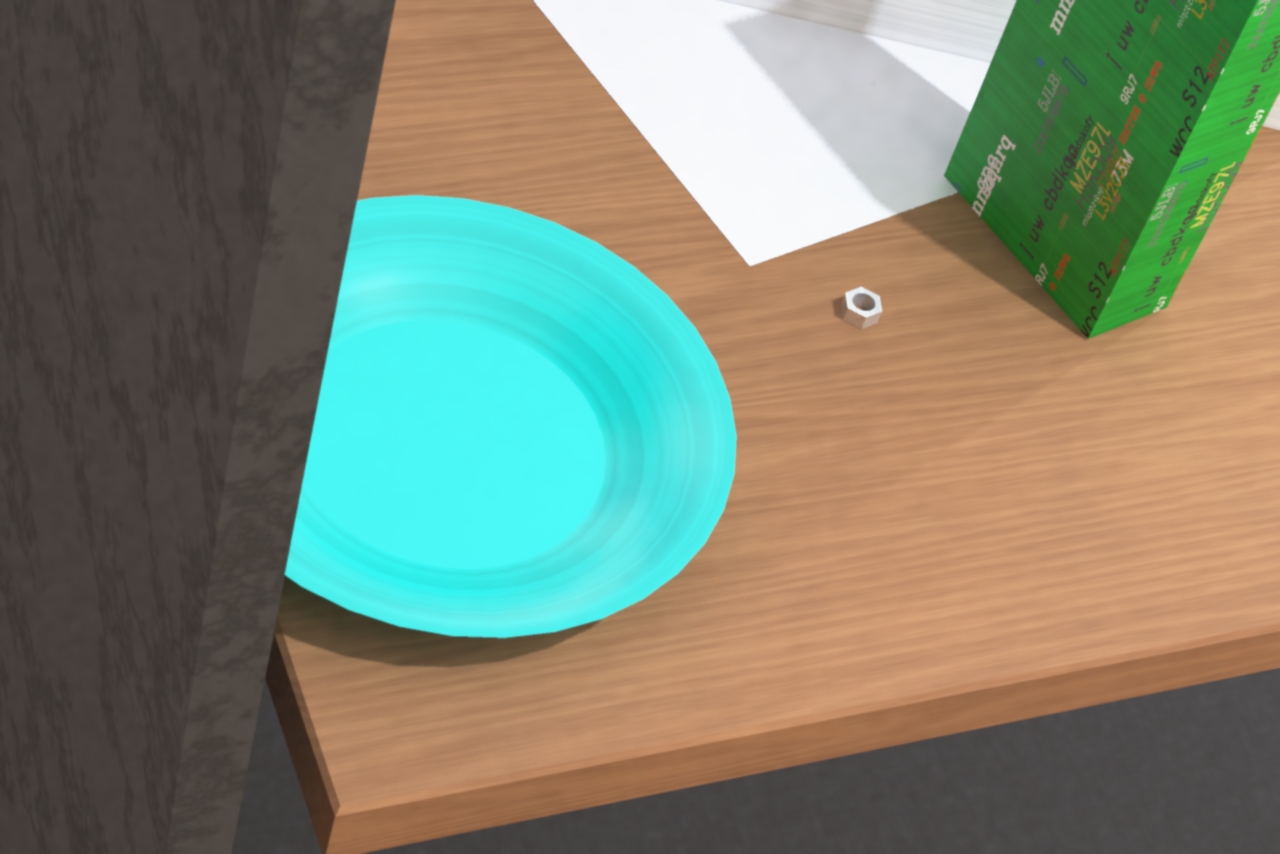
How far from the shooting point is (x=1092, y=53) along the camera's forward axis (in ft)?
3.212

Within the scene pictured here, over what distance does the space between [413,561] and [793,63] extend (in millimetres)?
302

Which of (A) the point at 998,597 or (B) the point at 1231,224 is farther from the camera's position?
(B) the point at 1231,224

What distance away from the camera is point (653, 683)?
891mm

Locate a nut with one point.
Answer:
(863, 301)

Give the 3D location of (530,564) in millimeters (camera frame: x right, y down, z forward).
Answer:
(-35, 44, 904)

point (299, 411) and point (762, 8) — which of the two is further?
point (762, 8)

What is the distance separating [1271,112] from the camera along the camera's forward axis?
112.5 centimetres

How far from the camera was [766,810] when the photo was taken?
1.709 m

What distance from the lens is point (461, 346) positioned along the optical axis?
0.959m

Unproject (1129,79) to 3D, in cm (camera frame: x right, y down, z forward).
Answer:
(16.9, -12.0, 96.7)

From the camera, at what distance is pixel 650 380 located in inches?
37.58

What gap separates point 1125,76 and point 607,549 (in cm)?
24.8

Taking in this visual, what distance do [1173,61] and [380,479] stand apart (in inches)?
11.88

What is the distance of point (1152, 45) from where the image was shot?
3.125 ft

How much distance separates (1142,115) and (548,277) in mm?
213

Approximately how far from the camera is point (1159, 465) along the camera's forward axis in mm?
999

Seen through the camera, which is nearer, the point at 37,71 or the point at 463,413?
the point at 37,71
